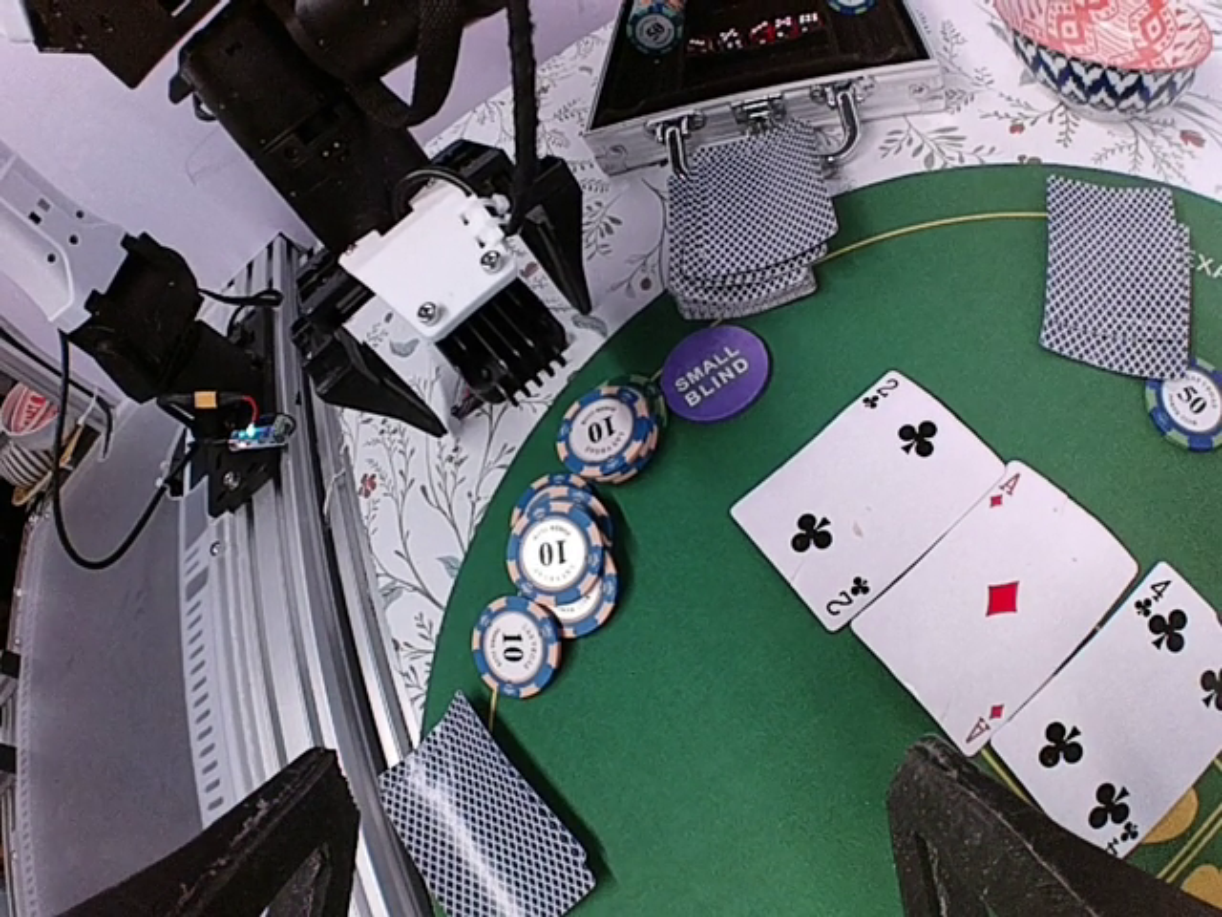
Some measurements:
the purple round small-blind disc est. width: 44 mm
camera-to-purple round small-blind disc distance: 264 mm
